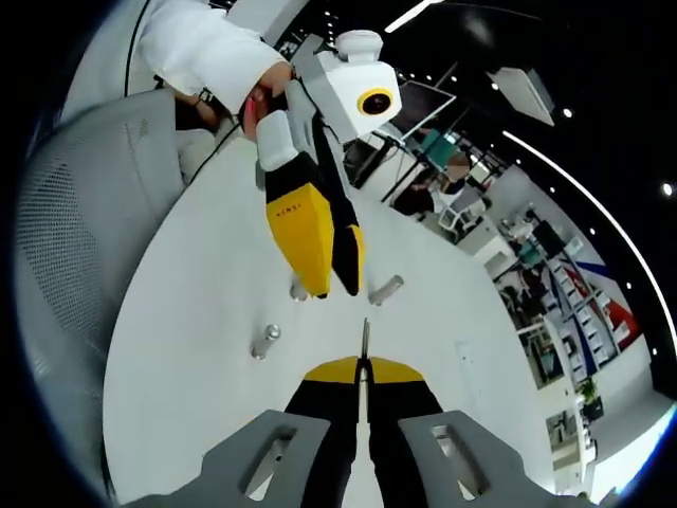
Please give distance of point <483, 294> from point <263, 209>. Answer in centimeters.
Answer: It comes to 78.4cm.
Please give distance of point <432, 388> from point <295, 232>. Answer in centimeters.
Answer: It comes to 34.8cm.
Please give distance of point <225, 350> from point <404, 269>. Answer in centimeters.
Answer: It comes to 40.0cm.
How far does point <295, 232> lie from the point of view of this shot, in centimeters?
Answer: Approximately 9.8cm.
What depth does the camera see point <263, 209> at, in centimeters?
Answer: Roughly 35.7cm.
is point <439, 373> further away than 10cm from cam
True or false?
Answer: true
